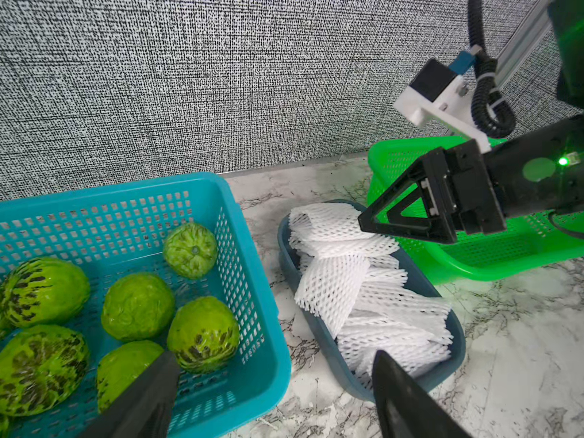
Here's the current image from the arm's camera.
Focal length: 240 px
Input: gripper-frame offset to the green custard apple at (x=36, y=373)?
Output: 20.1 cm left, 11.4 cm down, 7.1 cm forward
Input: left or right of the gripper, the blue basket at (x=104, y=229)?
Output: left
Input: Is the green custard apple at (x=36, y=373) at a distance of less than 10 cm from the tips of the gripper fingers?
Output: no
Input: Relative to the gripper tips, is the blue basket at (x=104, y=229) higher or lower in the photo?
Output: higher
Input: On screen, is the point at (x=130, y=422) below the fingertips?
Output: yes
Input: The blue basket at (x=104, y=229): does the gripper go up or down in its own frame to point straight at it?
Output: down
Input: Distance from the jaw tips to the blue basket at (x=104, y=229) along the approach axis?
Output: 21.0 cm
